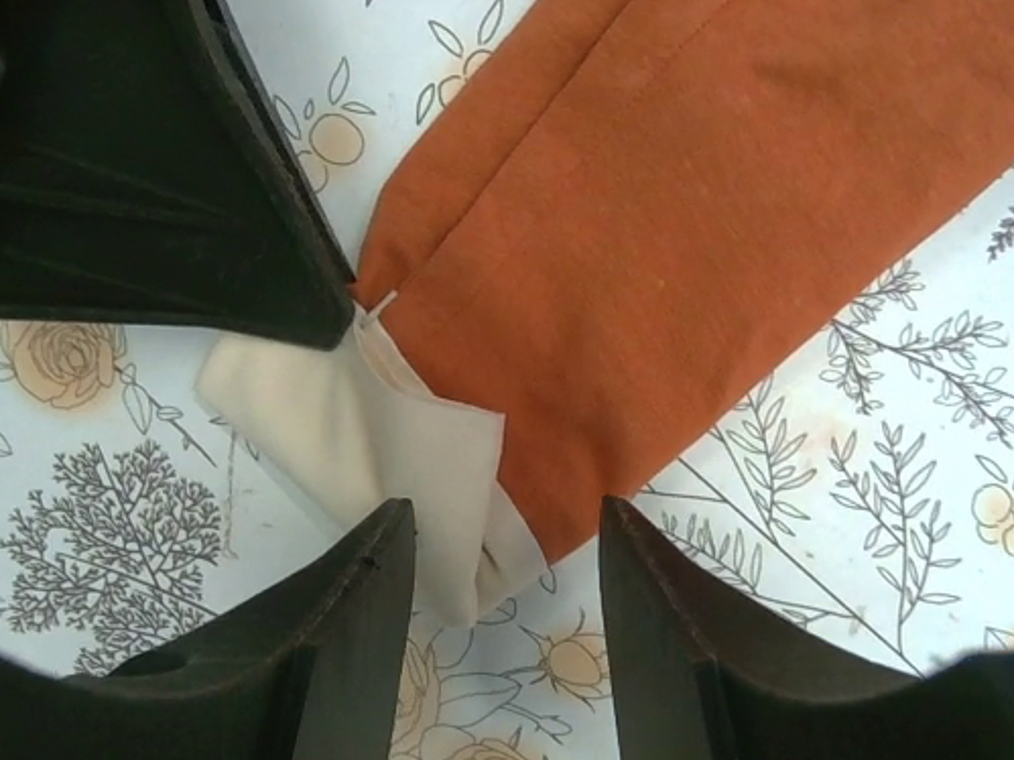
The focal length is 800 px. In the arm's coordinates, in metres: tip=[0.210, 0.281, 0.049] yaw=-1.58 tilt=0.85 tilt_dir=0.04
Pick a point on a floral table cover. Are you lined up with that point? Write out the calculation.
Floral table cover: pixel (933, 488)
Going straight down, the gripper lands at: (513, 499)
Error right in the picture ~ 0.094 m
Error up in the picture ~ 0.002 m
Picture right, in the arm's axes = (cos(yaw), sin(yaw)) = (cos(-1.58), sin(-1.58)) = (-0.009, -1.000)
Picture up, in the arm's axes = (-sin(yaw), cos(yaw)) = (1.000, -0.009)
Move = error right * picture right + error up * picture up = 0.094 * (-0.009, -1.000) + 0.002 * (1.000, -0.009) = (0.001, -0.094) m
Target = tip + move = (0.210, 0.281) + (0.001, -0.094) = (0.211, 0.187) m
Distance to move = sqrt(0.001**2 + (-0.094)**2) = 0.094 m
Lined up (within 0.02 m)? 0.094 >= 0.02, so no
